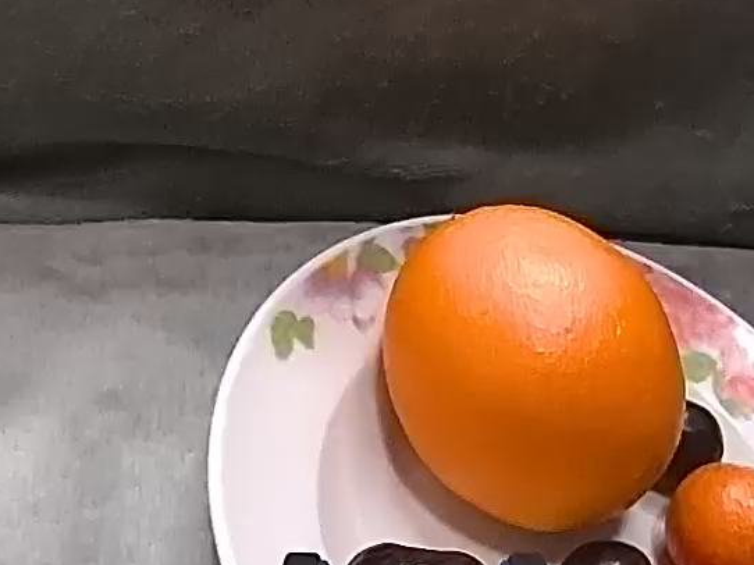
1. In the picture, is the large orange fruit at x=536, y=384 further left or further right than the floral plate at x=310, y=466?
right
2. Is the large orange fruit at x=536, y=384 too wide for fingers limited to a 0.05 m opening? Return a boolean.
True
